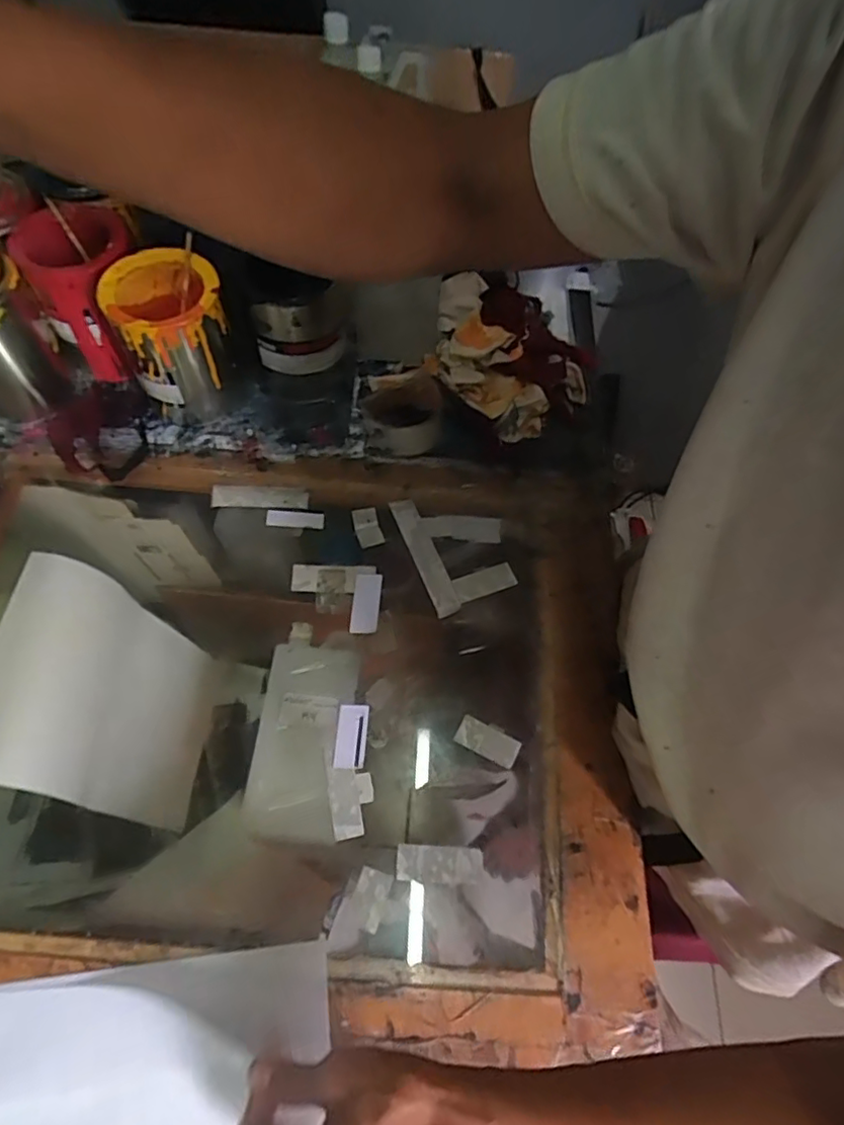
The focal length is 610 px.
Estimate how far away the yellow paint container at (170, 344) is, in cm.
63.1
